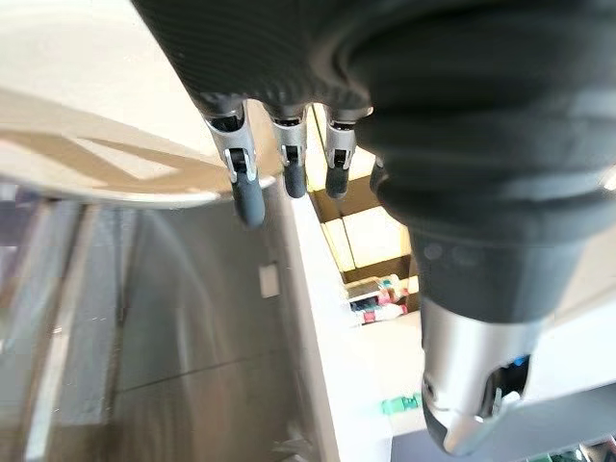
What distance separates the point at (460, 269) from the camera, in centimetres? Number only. 6.2
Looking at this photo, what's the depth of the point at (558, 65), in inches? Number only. 1.6
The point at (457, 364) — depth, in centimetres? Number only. 7.7
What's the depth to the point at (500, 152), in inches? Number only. 1.9
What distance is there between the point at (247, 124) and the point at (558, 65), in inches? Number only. 4.4
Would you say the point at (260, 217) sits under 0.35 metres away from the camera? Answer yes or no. Yes
